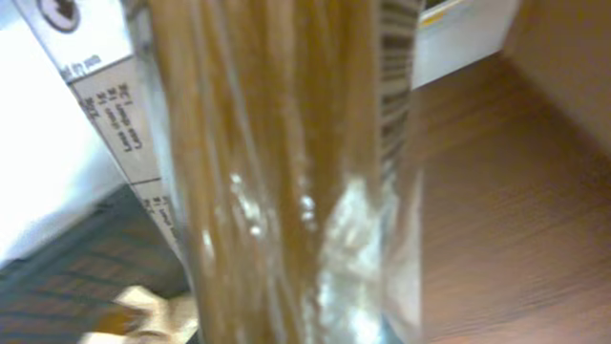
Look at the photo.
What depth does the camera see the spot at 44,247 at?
32.0 centimeters

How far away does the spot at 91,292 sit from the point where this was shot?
40.4 centimeters

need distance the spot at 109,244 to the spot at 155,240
5.3 centimeters

